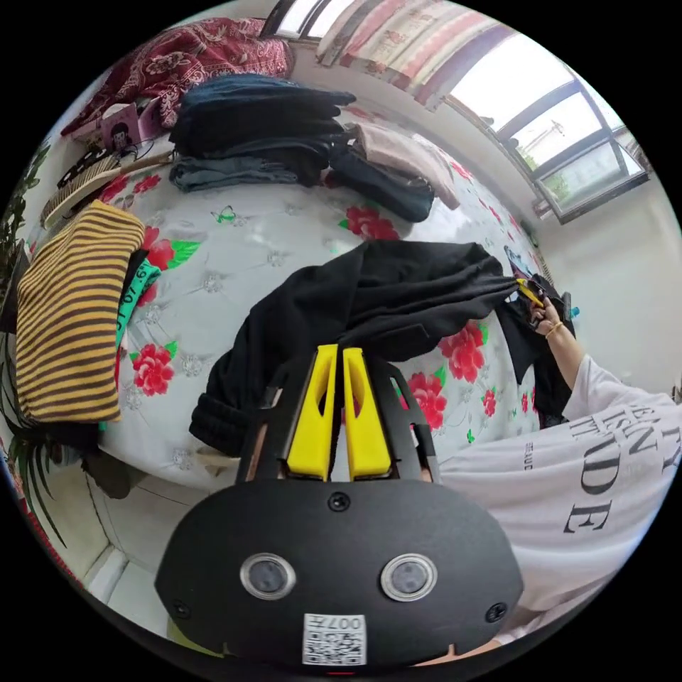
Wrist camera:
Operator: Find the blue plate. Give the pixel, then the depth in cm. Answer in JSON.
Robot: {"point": null, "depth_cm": null}
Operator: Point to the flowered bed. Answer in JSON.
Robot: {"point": [285, 241]}
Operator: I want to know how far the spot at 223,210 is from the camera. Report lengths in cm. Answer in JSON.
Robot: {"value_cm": 30.3}
